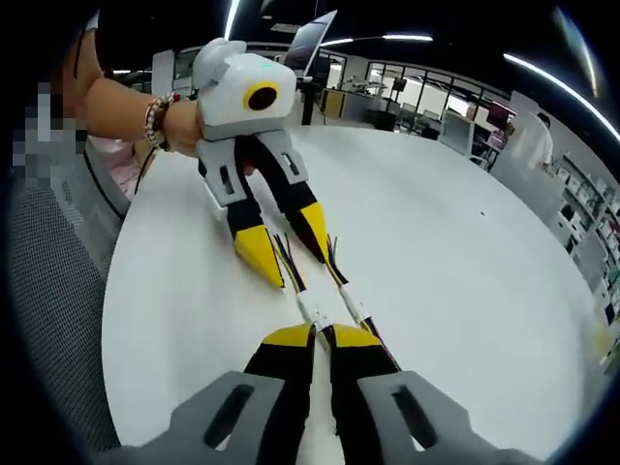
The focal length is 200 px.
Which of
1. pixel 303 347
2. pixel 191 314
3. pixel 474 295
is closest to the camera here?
pixel 303 347

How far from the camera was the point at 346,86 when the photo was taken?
4.19 meters

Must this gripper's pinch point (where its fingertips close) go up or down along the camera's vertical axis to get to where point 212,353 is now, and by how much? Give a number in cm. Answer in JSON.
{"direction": "down", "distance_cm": 2.6}

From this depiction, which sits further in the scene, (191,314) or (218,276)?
(218,276)

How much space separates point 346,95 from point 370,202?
4.64m

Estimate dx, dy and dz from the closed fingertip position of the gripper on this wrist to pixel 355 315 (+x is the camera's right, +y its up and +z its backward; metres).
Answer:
(0.017, -0.005, -0.019)

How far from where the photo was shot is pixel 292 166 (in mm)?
175

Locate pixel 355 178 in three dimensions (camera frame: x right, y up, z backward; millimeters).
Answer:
(61, 94, -324)

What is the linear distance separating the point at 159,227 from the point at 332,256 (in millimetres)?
202

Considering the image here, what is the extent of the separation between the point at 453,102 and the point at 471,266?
5730mm

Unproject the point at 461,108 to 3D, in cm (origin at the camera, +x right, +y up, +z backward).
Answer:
(356.8, 318.0, -338.6)

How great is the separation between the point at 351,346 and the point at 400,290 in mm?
111

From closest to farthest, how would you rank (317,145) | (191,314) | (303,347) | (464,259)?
(303,347), (191,314), (464,259), (317,145)

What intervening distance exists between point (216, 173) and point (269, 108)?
6.6 cm

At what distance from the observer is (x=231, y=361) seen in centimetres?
11.1

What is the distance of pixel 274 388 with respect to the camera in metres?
0.05

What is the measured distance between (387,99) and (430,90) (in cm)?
137.1

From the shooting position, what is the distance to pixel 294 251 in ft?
0.63

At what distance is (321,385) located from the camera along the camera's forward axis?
0.356 feet

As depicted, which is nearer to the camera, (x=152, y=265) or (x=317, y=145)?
(x=152, y=265)

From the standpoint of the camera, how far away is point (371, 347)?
78 mm

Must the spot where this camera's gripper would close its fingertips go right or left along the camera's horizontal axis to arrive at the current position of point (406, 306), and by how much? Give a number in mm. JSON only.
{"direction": "right", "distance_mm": 66}

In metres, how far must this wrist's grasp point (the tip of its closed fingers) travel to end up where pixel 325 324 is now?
0.008

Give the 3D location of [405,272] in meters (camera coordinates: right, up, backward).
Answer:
(0.087, -0.037, -0.189)

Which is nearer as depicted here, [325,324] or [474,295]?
[325,324]

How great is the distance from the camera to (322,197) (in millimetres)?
268

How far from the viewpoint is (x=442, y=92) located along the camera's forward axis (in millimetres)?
3580
